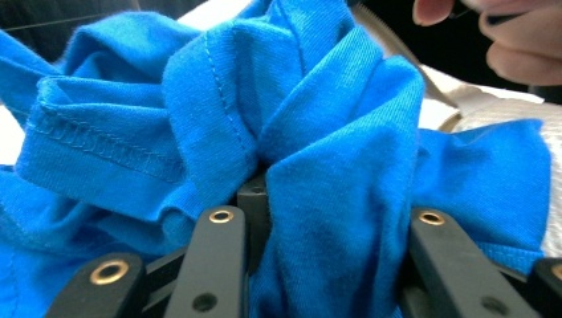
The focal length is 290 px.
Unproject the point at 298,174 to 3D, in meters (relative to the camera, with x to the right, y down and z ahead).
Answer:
(0.004, 0.004, 0.071)

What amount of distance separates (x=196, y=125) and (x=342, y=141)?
0.139 ft

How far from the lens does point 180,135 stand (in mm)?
84

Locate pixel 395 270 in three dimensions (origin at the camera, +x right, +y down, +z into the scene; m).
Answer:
(0.028, 0.028, 0.071)

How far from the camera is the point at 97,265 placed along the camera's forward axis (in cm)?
6.0

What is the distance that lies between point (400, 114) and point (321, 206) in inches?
1.14

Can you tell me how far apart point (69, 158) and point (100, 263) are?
0.164 ft

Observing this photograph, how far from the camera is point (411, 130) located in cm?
6.9

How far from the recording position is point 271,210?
2.98 inches

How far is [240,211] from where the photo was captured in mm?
78

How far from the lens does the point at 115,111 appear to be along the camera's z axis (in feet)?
0.312

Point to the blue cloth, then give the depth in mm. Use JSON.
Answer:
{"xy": [279, 133], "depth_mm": 79}

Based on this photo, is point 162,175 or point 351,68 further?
point 162,175

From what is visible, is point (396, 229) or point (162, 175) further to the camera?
point (162, 175)

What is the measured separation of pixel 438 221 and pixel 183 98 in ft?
0.252

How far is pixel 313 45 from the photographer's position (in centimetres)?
8.1

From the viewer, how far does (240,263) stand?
0.059m
